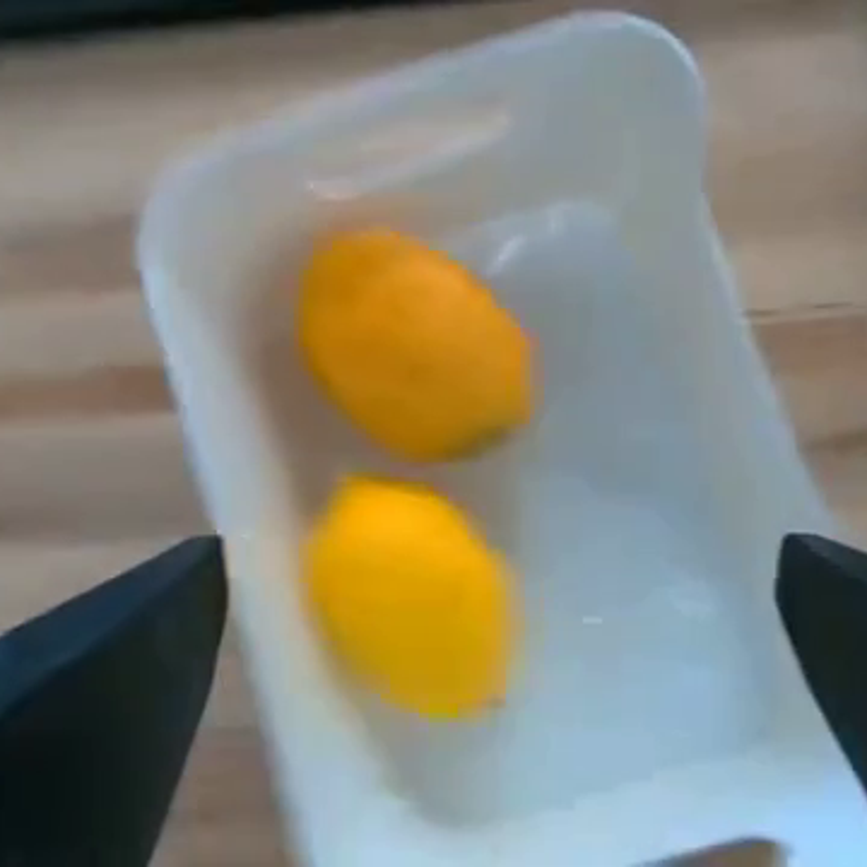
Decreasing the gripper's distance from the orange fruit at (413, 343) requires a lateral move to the left.
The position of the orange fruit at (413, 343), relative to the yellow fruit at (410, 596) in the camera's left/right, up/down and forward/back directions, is 0.0 cm right, 6.5 cm up and 0.9 cm forward.
